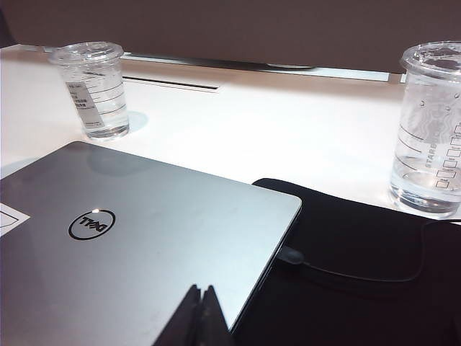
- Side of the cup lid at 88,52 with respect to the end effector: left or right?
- left
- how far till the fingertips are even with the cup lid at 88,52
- 0.390 m
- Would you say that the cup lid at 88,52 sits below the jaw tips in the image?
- no
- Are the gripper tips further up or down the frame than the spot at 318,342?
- up
